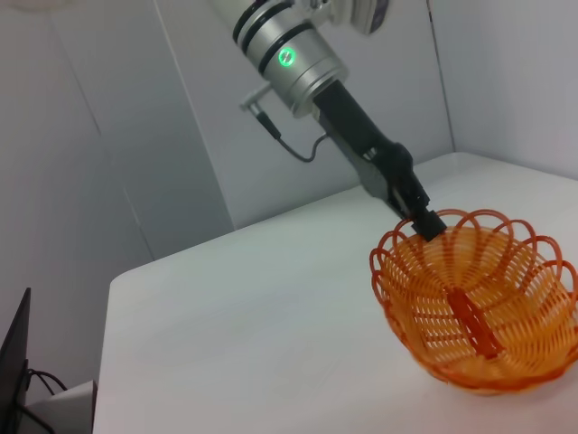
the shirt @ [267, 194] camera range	not in view
which farther point [188, 286] vs point [483, 277]	point [188, 286]
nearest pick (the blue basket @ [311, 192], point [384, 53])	blue basket not visible
farther-by point [43, 188] vs point [461, 419]	76.2 cm
basket (x, y)	[476, 311]
